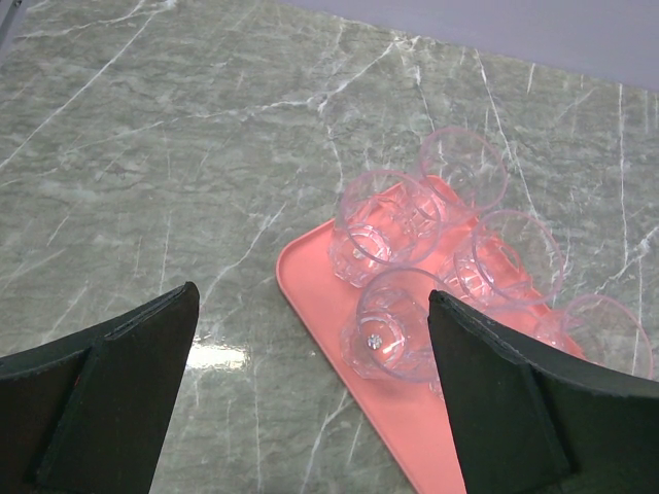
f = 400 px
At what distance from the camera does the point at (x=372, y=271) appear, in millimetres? I'd say 391 mm.
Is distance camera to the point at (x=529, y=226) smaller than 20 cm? no
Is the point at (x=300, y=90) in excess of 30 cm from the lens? yes
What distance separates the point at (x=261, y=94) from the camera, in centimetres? The depth is 44.8 cm.
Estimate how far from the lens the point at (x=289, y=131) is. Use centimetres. Close to 43.8 cm.
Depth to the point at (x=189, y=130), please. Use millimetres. The depth is 412 mm.
